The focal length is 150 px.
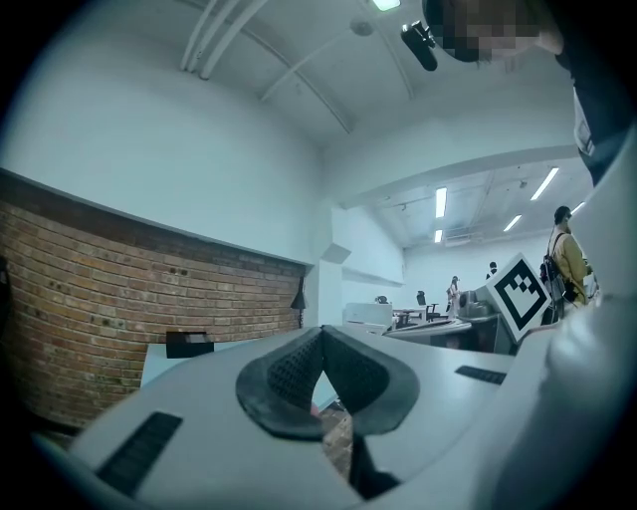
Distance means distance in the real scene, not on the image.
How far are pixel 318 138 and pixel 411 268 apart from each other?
473.9 centimetres

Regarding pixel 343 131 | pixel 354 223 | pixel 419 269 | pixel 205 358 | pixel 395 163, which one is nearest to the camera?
pixel 205 358

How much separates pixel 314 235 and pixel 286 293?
65.0cm

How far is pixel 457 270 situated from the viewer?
379.6 centimetres

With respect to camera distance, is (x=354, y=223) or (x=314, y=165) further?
(x=354, y=223)

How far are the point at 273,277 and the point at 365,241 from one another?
188.7cm

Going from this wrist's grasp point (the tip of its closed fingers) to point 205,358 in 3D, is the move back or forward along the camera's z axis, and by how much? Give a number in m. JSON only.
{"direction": "back", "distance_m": 0.061}

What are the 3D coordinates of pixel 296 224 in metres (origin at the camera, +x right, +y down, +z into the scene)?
(-0.224, -0.258, 1.380)

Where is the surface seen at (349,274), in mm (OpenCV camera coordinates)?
(470, 354, 2333)

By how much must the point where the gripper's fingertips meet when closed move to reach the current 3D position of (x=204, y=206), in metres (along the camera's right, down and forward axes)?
(-0.720, -0.334, 0.662)

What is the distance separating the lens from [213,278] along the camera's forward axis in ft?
2.89

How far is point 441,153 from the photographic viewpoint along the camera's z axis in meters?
0.99

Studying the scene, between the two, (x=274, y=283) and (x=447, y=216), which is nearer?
(x=274, y=283)

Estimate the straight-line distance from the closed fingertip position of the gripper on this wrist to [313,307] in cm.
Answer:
136.9

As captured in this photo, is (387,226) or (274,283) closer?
(274,283)

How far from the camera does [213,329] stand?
31.86 inches

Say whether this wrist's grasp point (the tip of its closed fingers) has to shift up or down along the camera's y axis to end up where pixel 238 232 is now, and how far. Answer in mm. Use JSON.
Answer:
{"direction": "up", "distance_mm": 186}

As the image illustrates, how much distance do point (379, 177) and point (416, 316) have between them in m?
3.18

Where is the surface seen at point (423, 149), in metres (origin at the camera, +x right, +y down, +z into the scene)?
(0.984, -0.975, 1.099)

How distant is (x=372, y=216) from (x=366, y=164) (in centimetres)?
186.3

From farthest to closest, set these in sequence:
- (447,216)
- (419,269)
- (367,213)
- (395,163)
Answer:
(419,269) > (447,216) > (367,213) > (395,163)

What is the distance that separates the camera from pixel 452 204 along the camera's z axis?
273.9cm

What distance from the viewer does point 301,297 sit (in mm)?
1111

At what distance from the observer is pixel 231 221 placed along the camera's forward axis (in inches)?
35.67

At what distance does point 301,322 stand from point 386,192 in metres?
1.49

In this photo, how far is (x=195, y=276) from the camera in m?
0.79

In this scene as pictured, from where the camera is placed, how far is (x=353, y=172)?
5.068 feet
